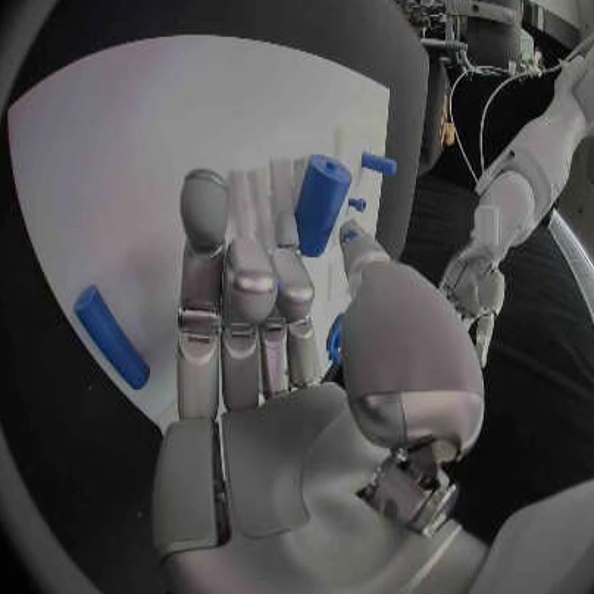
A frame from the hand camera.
Q1. How wide does the hand have to open to take the blue cylinder seen at [325, 187]? Tell me briefly.
A1. Width-wise, the blue cylinder seen at [325, 187] comes in at 3.0 centimeters.

